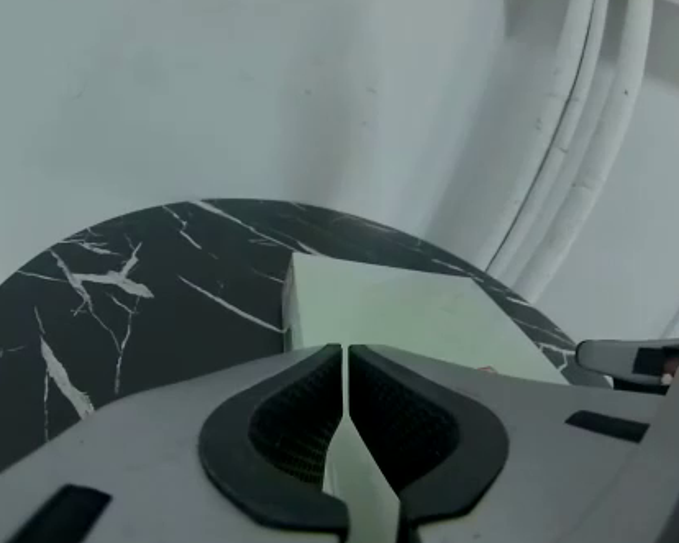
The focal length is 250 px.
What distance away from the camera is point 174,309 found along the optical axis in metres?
0.197

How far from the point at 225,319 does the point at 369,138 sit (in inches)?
20.08

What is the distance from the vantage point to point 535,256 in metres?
0.613

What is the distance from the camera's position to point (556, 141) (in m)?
0.495

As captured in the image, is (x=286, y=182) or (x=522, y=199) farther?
(x=522, y=199)

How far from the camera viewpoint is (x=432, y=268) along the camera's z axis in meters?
0.452

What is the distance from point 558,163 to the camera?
20.19 inches

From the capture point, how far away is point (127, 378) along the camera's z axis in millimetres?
137

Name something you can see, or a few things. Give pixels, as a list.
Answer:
- sheet (415, 317)

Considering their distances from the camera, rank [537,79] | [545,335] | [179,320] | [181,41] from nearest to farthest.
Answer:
[179,320], [181,41], [545,335], [537,79]

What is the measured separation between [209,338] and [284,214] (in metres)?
0.295

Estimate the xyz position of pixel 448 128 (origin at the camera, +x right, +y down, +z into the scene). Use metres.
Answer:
(0.371, -0.466, 0.698)

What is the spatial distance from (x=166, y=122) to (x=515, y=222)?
0.866 meters

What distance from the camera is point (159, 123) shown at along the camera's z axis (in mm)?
268

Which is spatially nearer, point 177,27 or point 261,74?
point 177,27

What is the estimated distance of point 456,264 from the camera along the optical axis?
19.95 inches

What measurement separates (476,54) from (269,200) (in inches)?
32.52

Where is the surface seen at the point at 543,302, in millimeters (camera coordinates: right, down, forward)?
(684, 130, 710)
